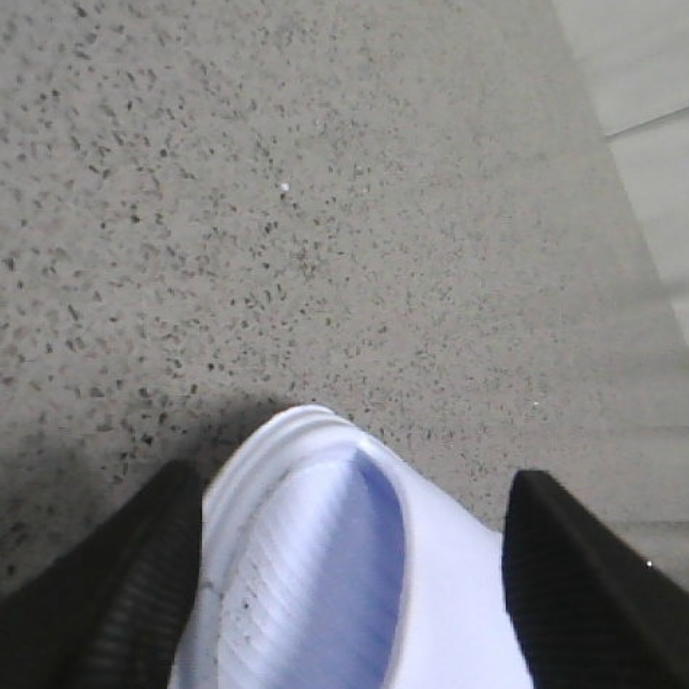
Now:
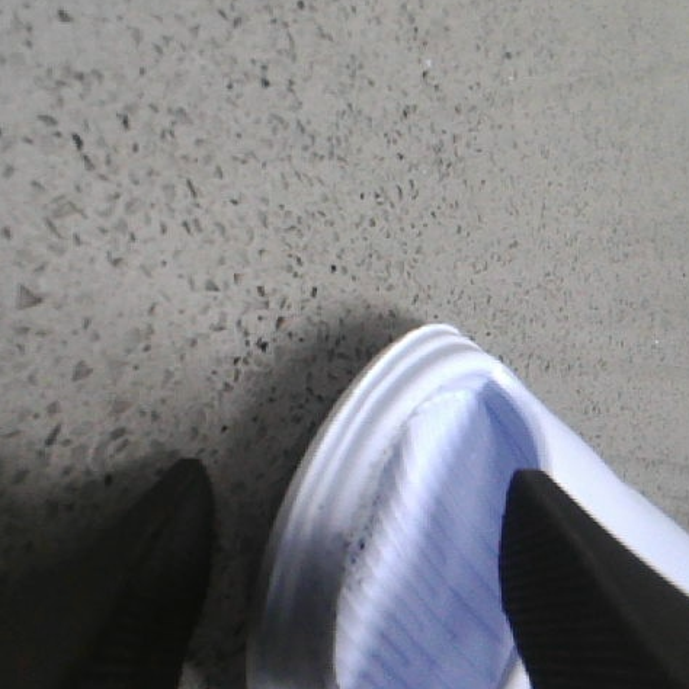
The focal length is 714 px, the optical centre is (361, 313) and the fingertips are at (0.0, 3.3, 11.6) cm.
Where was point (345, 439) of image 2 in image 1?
[218, 509]
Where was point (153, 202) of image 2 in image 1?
[38, 328]
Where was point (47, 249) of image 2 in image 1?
out of view
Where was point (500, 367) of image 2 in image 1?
[366, 437]
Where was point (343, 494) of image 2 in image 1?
[216, 557]
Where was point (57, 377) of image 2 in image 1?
out of view
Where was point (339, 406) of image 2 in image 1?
[213, 481]
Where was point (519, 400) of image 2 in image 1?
[385, 466]
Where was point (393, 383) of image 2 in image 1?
[260, 457]
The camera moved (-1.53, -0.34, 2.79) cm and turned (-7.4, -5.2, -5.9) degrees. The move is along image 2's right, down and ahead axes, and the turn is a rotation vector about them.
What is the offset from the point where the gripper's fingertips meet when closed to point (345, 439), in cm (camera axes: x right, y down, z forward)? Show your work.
Same point in image 1: (218, 509)
Lens distortion: small
Without the rotation = (218, 509) rotated by (7.4, 5.2, 5.9) degrees = (273, 399)
Disparity in x = 273 − 345 = -72 px
Pixels from centre = 273 − 361 = -88 px
Depth = (focal length × move right − pixels from centre × move ahead) ÷ disparity = (714 × (-1.53) − (-88) × 2.79) ÷ (-72) = (-1092.42 − (-245.52)) ÷ (-72) = -846.9 ÷ (-72) = 11.8 cm
Right of the camera = (x − centre x) × depth ÷ focal length = (345 − 361) × 11.8 ÷ 714 = -0.3 cm
Down from the camera = (y − centre y) × depth ÷ focal length = (439 − 313) × 11.8 ÷ 714 = 2.1 cm
From the fingertips = (right, down, depth) − fingertips = (-0.3, 2.1, 11.8) − (0.0, 3.3, 11.6) = (-0.3, -1.2, 0.2) cm
Between the fingers? maybe
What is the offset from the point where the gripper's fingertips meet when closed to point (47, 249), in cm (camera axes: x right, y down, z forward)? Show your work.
Same point in image 1: out of view, so can't triangulate
Depth by eye ≈ 10.6 cm
Right of the camera = (x − centre x) × depth ÷ focal length = (47 − 361) × 10.6 ÷ 714 = -4.7 cm
Down from the camera = (y − centre y) × depth ÷ focal length = (249 − 313) × 10.6 ÷ 714 = -1.0 cm
From the fingertips = (right, down, depth) − fingertips = (-4.7, -1.0, 10.6) − (0.0, 3.3, 11.6) = (-4.7, -4.3, -1.0) cm
Between the fingers? no
